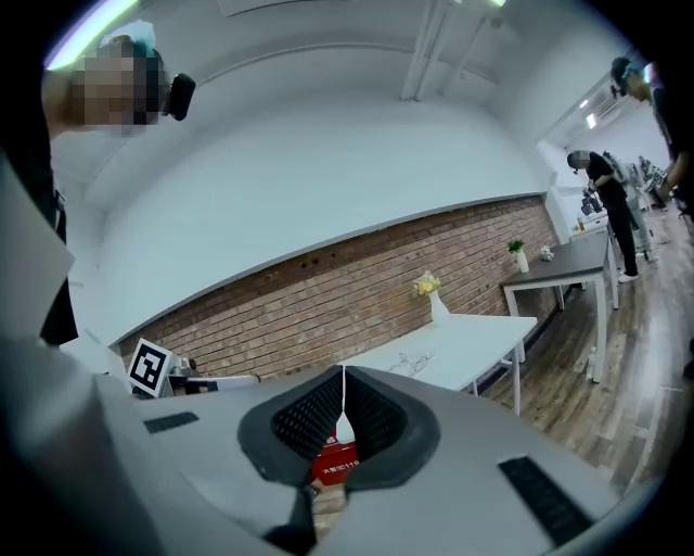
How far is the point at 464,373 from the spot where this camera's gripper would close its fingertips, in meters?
0.500

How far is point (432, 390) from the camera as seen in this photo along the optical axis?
73 millimetres

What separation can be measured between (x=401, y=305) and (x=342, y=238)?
1.744ft

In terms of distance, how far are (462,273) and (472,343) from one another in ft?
2.165

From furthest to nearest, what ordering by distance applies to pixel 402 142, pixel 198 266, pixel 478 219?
1. pixel 478 219
2. pixel 402 142
3. pixel 198 266

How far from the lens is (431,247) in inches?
40.05

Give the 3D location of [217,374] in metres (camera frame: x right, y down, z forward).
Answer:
(-0.863, 0.618, 0.834)

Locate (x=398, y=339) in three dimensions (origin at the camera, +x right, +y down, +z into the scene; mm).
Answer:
(301, 342, 910)

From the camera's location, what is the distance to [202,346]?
2.797 feet

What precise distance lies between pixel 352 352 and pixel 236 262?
83.6 cm

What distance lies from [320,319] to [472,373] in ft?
2.490

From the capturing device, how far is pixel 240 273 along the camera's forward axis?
81.4 cm

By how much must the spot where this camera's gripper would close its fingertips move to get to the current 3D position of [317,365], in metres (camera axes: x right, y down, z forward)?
(-0.168, 0.437, 0.780)

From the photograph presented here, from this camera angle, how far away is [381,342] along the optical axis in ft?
3.024

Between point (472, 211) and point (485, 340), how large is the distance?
1.105 metres

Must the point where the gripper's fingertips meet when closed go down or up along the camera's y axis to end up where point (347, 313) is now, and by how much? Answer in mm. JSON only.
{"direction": "down", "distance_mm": 133}

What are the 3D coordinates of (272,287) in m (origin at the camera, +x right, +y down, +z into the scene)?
(-0.448, 0.036, 0.934)

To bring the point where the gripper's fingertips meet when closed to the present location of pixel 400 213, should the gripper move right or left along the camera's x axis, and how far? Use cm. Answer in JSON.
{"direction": "right", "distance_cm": 32.1}

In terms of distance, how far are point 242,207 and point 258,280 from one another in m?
0.455

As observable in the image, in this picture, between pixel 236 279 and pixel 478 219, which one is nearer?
pixel 236 279

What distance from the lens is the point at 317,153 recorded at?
0.912 metres

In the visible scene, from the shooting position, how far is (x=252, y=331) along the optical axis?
35.11 inches

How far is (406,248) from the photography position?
1007 millimetres

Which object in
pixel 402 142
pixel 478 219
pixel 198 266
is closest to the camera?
pixel 198 266

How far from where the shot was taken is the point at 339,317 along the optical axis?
931 millimetres

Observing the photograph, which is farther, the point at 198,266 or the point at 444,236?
the point at 444,236

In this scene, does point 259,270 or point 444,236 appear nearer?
point 259,270
